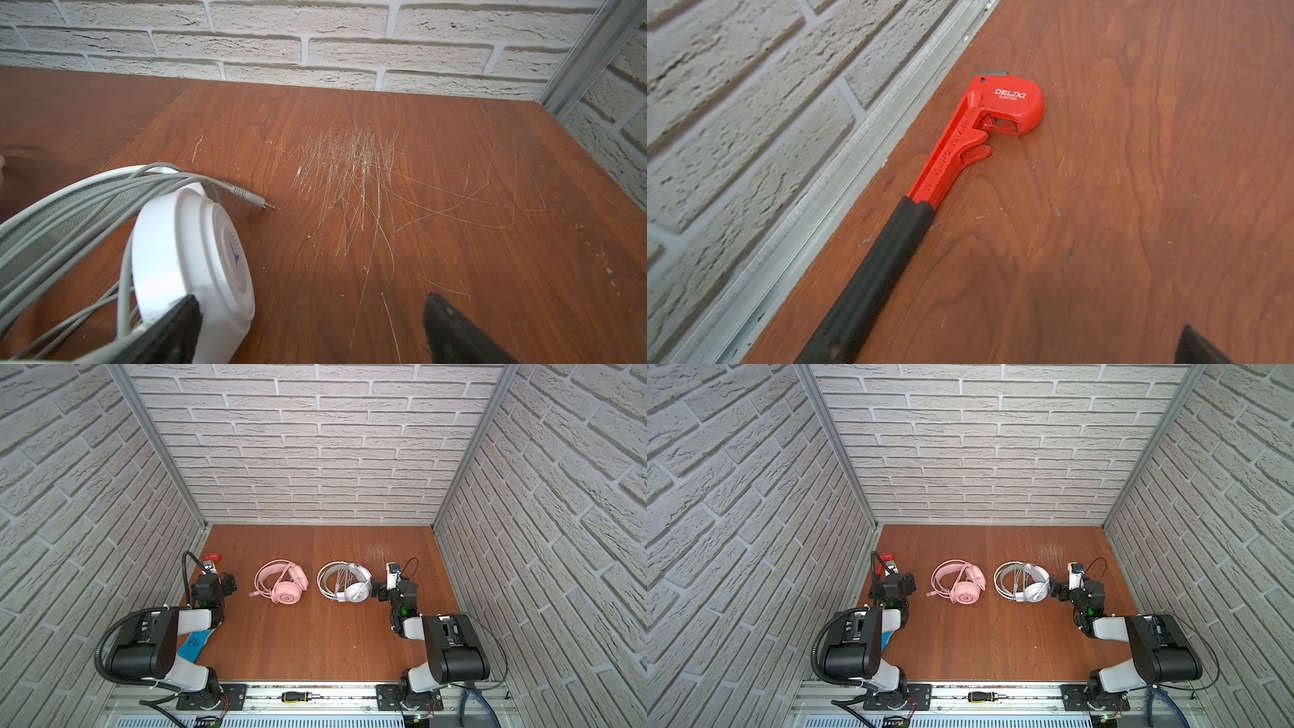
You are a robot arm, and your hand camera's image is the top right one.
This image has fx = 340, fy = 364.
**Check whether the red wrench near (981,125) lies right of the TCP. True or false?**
false

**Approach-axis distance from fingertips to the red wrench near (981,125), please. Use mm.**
That'd be 161 mm.

